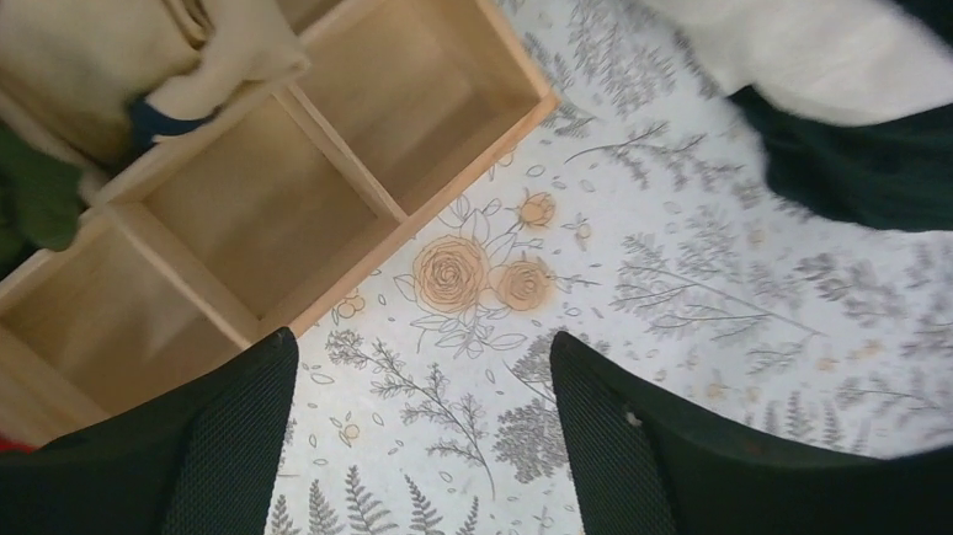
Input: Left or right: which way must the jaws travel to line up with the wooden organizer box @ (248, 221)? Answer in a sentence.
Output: In the photo, the wooden organizer box @ (248, 221) is found to the left of the gripper.
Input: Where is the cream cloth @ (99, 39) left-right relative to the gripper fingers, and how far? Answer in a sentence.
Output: The left/right gap between the gripper fingers and the cream cloth @ (99, 39) measures 95 mm to the left.
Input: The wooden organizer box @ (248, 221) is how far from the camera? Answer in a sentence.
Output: The distance between the camera and the wooden organizer box @ (248, 221) comes out to 234 mm.
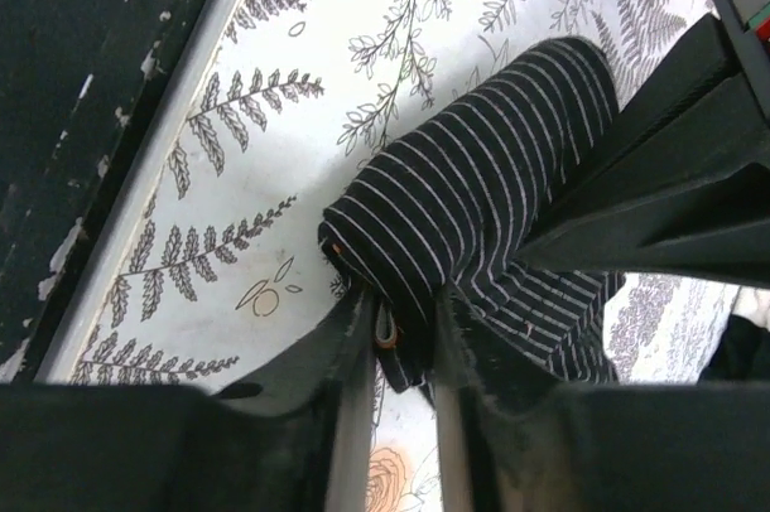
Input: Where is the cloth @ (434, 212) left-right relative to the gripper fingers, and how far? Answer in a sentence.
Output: The left/right gap between the gripper fingers and the cloth @ (434, 212) measures 8 mm to the right.
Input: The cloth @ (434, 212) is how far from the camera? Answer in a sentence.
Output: The distance between the camera and the cloth @ (434, 212) comes out to 140 mm.
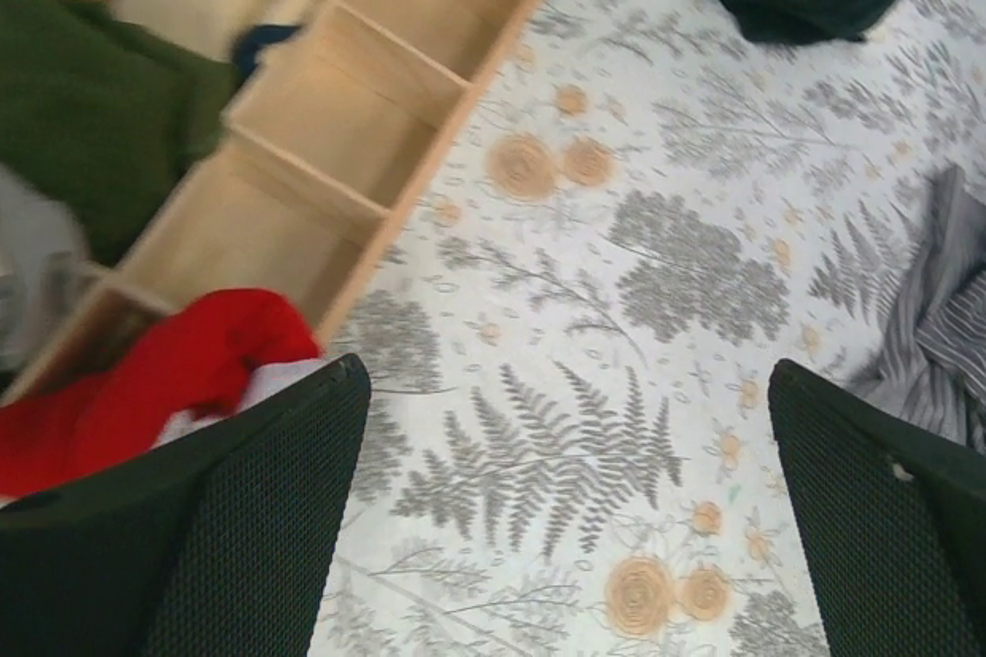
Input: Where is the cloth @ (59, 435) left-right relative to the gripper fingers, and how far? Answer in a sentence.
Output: The left/right gap between the gripper fingers and the cloth @ (59, 435) measures 167 mm to the left.
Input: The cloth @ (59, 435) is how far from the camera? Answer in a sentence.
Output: The distance between the camera and the cloth @ (59, 435) comes out to 219 mm.
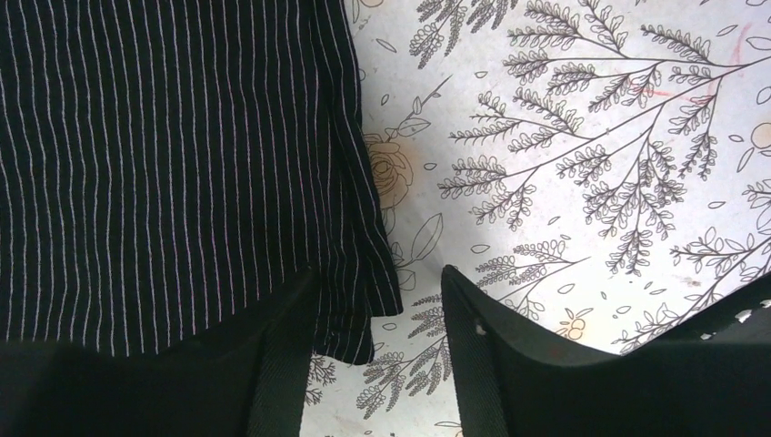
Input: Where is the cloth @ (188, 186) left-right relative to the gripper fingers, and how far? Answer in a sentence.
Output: The left/right gap between the gripper fingers and the cloth @ (188, 186) measures 76 mm to the left.
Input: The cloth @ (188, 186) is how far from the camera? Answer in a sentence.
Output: The distance between the camera and the cloth @ (188, 186) comes out to 152 mm.
